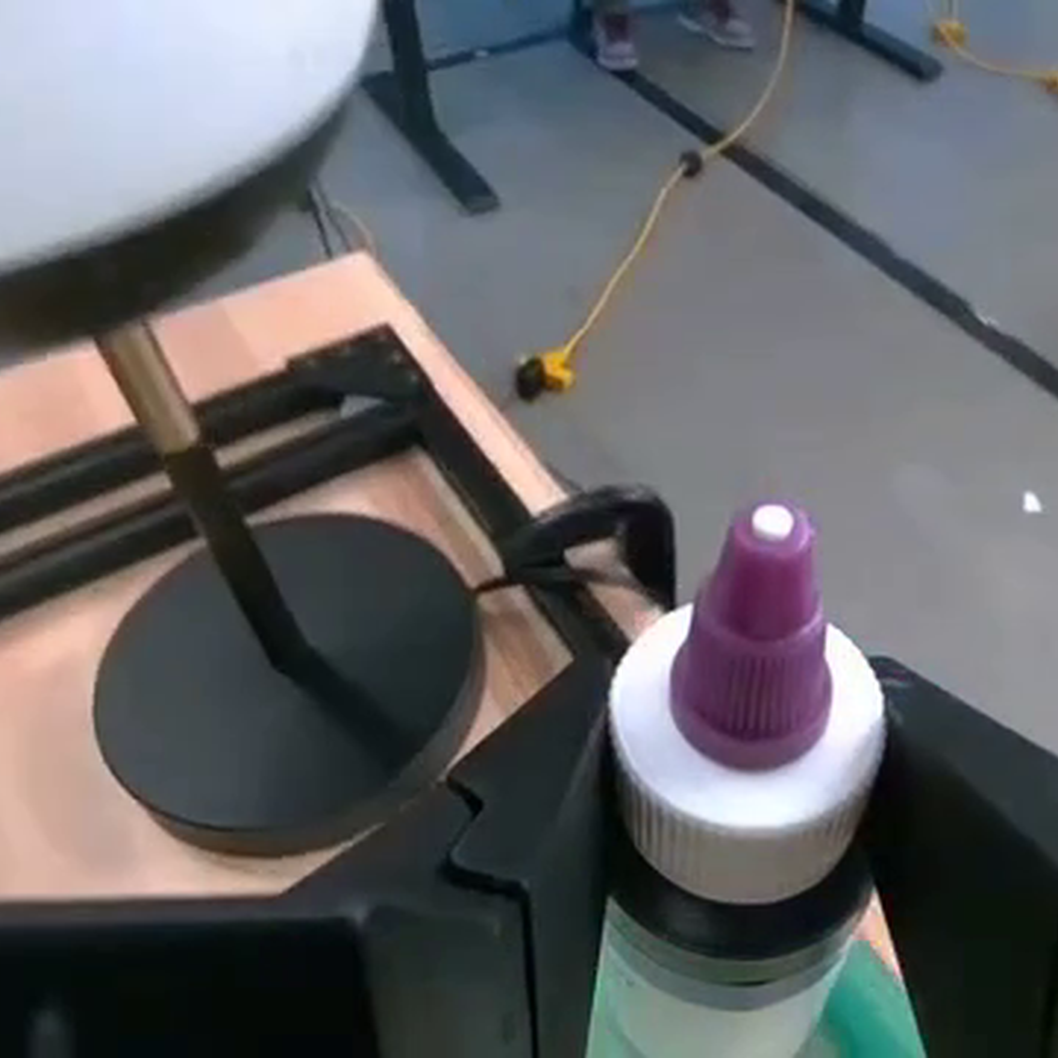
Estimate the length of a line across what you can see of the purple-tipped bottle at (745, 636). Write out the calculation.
Real size ≈ 1.1 cm
Edge pixels: (689, 636), (824, 636)
Apparent size = 824 − 689 = 135 px
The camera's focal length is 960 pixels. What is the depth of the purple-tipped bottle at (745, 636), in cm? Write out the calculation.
Distance = focal length × real size / apparent size = 960 × 1.1 / 135 = 7.8 cm
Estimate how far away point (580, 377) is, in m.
1.836
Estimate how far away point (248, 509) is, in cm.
46.3
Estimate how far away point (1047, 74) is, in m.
2.747
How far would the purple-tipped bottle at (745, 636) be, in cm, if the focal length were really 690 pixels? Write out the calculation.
Distance = focal length × real size / apparent size = 690 × 1.1 / 135 = 5.6 cm
